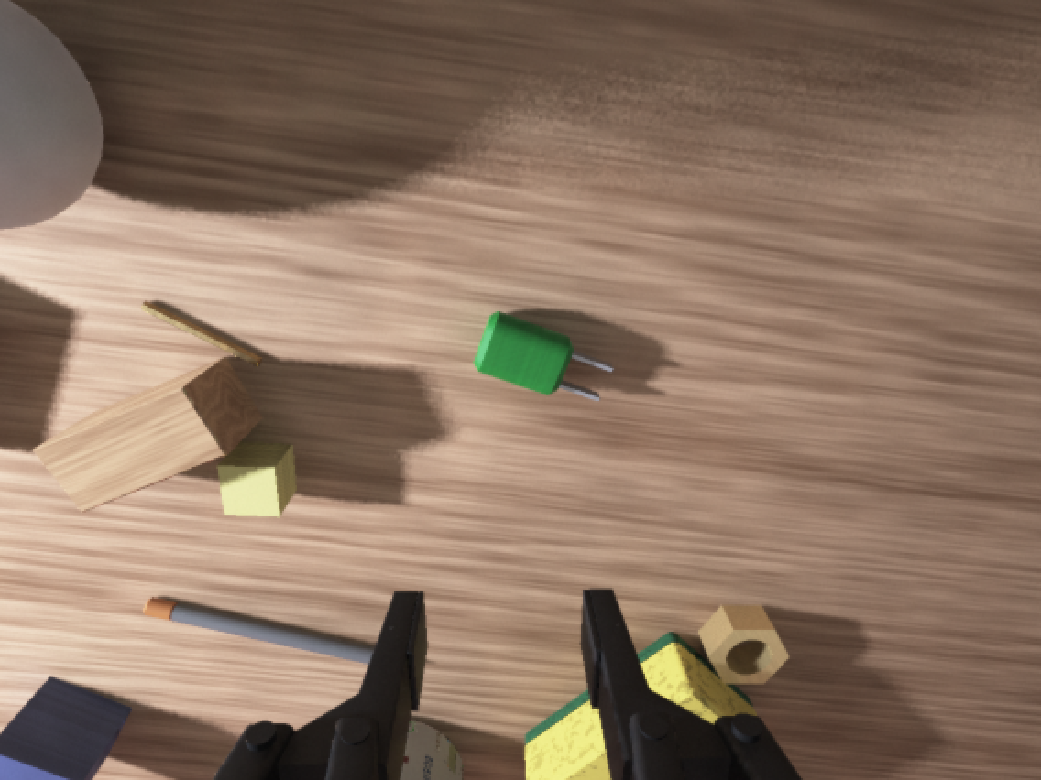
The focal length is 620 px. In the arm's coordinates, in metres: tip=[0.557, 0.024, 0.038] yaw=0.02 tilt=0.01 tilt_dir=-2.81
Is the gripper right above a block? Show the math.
Block: at (151, 436)
Going straight down, the gripper lands at: (505, 409)
Error right in the image ≈ -0.125 m
Error up in the image ≈ 0.005 m (as if seen from straight overhead; perspective puts the point's pixel below the landing spot)
Image right, in the arm's axes = (cos(yaw), sin(yaw)) = (cos(0.02), sin(0.02)) = (1.000, 0.020)
Image up, in the arm's axes = (-sin(yaw), cos(yaw)) = (-0.020, 1.000)
Move = error right × image right + error up × image up = -0.125 × (1.000, 0.020) + 0.005 × (-0.020, 1.000) = (-0.125, 0.003) m
Target = tip + move = (0.557, 0.024) + (-0.125, 0.003) = (0.432, 0.027) m
Distance to move = √((-0.125)² + 0.003²) = 0.125 m
Lined up (within 0.02 m)? 0.125 ≥ 0.02, so no
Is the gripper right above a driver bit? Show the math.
Driver bit: at (202, 334)
Going straight down, the gripper lands at: (505, 409)
Error right in the image ≈ -0.115 m
Error up in the image ≈ 0.033 m
Image right, in the arm's axes = (cos(yaw), sin(yaw)) = (cos(0.02), sin(0.02)) = (1.000, 0.020)
Image up, in the arm's axes = (-sin(yaw), cos(yaw)) = (-0.020, 1.000)
Move = error right × image right + error up × image up = -0.115 × (1.000, 0.020) + 0.033 × (-0.020, 1.000) = (-0.116, 0.031) m
Target = tip + move = (0.557, 0.024) + (-0.116, 0.031) = (0.441, 0.055) m
Distance to move = √((-0.116)² + 0.031²) = 0.120 m
Lined up (within 0.02 m)? 0.120 ≥ 0.02, so no
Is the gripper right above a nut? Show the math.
Nut: at (748, 656)
Going straight down, the gripper lands at: (505, 409)
Error right in the image ≈ 0.115 m
Error up in the image ≈ -0.125 m
Image right, in the arm's axes = (cos(yaw), sin(yaw)) = (cos(0.02), sin(0.02)) = (1.000, 0.020)
Image up, in the arm's axes = (-sin(yaw), cos(yaw)) = (-0.020, 1.000)
Move = error right × image right + error up × image up = 0.115 × (1.000, 0.020) + (-0.125) × (-0.020, 1.000) = (0.118, -0.123) m
Target = tip + move = (0.557, 0.024) + (0.118, -0.123) = (0.675, -0.099) m
Distance to move = √(0.118² + (-0.123)²) = 0.170 m
Lined up (within 0.02 m)? 0.170 ≥ 0.02, so no
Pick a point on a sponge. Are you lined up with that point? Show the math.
Sponge: at (578, 744)
Going straight down, the gripper lands at: (505, 409)
Error right in the image ≈ 0.033 m
Error up in the image ≈ -0.159 m
Image right, in the arm's axes = (cos(yaw), sin(yaw)) = (cos(0.02), sin(0.02)) = (1.000, 0.020)
Image up, in the arm's axes = (-sin(yaw), cos(yaw)) = (-0.020, 1.000)
Move = error right × image right + error up × image up = 0.033 × (1.000, 0.020) + (-0.159) × (-0.020, 1.000) = (0.036, -0.158) m
Target = tip + move = (0.557, 0.024) + (0.036, -0.158) = (0.593, -0.134) m
Distance to move = √(0.036² + (-0.158)²) = 0.162 m
Lined up (within 0.02 m)? 0.162 ≥ 0.02, so no
